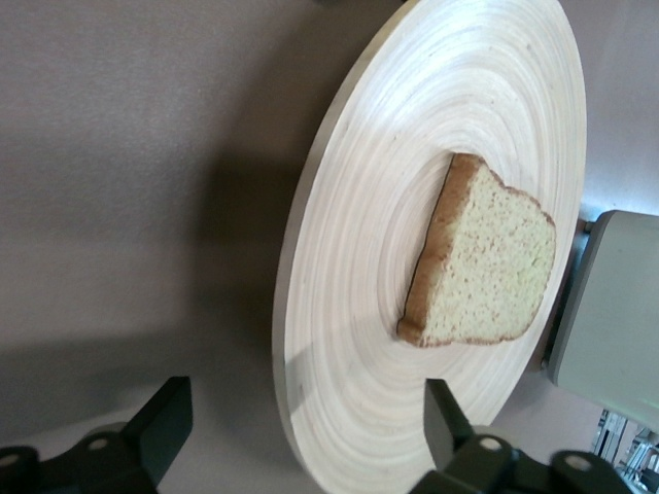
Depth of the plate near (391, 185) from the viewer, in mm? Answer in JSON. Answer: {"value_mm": 202}
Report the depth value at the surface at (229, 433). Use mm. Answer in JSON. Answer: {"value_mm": 189}
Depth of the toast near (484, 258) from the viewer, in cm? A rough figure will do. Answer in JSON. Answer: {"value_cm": 26}
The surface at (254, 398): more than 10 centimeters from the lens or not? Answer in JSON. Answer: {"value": true}
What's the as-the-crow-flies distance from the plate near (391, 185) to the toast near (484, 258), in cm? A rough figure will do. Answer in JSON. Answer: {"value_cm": 10}
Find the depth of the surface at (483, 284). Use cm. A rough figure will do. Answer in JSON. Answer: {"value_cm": 27}
